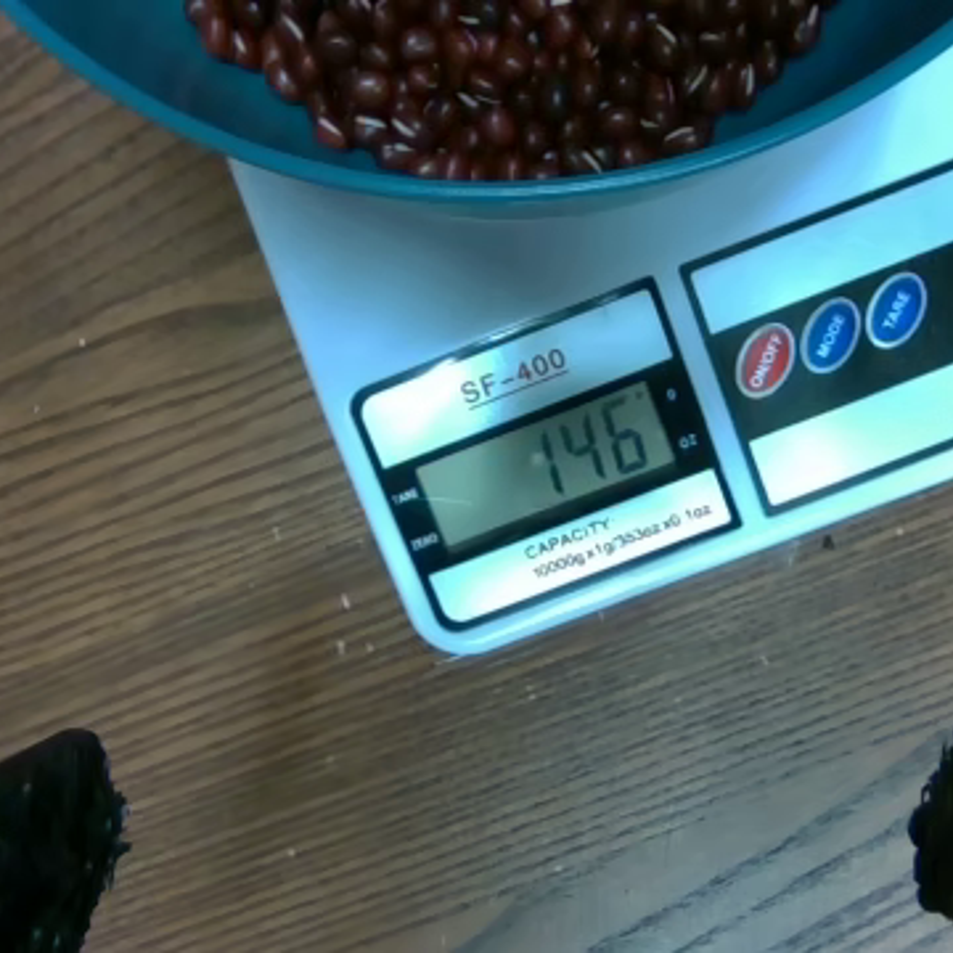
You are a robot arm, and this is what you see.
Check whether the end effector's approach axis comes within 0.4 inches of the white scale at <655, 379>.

Nope.

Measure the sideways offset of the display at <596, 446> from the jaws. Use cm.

Right 1.3 centimetres.

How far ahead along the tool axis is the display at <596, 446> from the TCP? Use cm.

About 9.5 centimetres.

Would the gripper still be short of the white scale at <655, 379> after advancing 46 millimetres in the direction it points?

Yep.

